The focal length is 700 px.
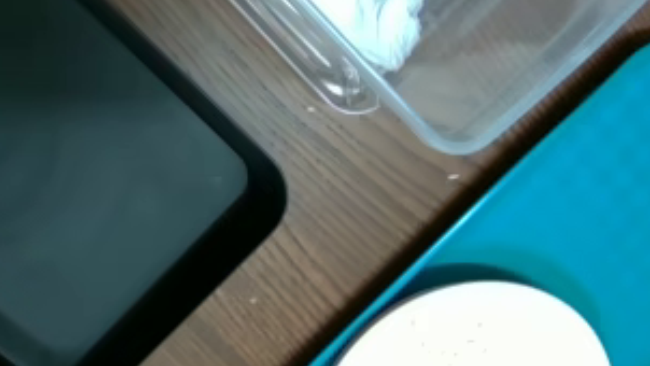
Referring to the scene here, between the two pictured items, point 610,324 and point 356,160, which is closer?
point 356,160

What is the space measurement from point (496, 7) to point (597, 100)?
0.079 m

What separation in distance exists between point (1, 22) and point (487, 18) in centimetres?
25.2

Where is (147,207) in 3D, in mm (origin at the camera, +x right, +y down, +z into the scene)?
(-93, 13, 357)

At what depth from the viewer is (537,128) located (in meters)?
0.418

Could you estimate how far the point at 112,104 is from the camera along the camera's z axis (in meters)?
0.338

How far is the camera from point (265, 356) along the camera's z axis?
403 millimetres

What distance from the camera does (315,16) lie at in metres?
0.355

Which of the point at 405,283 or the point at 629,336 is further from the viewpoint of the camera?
the point at 629,336

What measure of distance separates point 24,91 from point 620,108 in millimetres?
329

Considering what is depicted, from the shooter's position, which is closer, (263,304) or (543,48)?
(543,48)

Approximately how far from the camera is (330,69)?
0.372 m

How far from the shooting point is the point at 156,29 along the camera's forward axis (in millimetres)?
337

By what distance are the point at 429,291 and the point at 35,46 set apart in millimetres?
249

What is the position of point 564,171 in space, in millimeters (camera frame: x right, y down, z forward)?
(133, -7, 430)

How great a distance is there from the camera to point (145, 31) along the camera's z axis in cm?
33.6

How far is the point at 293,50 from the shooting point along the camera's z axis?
363 millimetres

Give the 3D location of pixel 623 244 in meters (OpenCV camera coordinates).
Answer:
(0.174, 0.036, 0.457)

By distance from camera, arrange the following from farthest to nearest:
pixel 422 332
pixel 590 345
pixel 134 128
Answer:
pixel 590 345, pixel 422 332, pixel 134 128

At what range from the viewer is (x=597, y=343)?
0.449 metres

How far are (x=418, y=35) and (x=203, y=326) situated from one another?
0.639ft

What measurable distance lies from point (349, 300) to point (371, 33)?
150mm

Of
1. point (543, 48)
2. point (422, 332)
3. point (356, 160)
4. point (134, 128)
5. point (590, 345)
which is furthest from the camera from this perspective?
point (590, 345)
